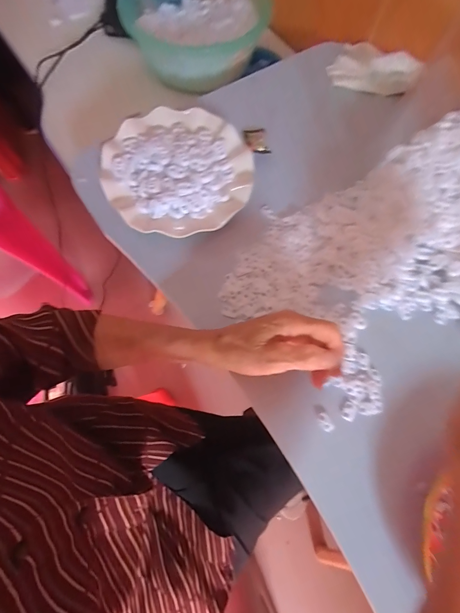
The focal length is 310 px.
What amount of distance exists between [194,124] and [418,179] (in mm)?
286

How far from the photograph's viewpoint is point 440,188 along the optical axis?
363 mm

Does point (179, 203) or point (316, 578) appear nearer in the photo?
point (179, 203)

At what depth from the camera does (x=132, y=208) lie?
14.32 inches

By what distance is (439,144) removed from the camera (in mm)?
356

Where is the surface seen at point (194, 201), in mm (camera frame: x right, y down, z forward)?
(-42, -124, 363)

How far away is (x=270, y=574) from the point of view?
2.929 ft

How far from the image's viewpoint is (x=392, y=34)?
1.557 feet

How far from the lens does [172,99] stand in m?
0.58

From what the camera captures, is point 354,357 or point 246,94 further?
point 246,94

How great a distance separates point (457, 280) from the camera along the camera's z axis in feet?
1.18

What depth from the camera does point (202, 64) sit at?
0.47 meters

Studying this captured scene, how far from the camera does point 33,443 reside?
0.28m

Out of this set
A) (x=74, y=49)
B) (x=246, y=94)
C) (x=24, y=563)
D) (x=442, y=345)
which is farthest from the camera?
(x=74, y=49)

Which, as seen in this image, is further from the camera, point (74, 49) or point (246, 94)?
point (74, 49)

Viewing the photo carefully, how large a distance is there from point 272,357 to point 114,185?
284mm

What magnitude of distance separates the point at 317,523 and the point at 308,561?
4.14 inches

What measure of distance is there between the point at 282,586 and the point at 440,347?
2.969 ft

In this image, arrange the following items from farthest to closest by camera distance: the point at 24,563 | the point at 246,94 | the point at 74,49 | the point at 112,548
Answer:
the point at 74,49
the point at 246,94
the point at 112,548
the point at 24,563

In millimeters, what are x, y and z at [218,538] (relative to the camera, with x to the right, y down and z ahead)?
(-14, 291, 387)

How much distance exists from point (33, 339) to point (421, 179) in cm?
46.3

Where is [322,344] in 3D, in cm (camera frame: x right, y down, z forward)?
(8.4, 3.5, 28.0)

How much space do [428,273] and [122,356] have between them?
0.37m
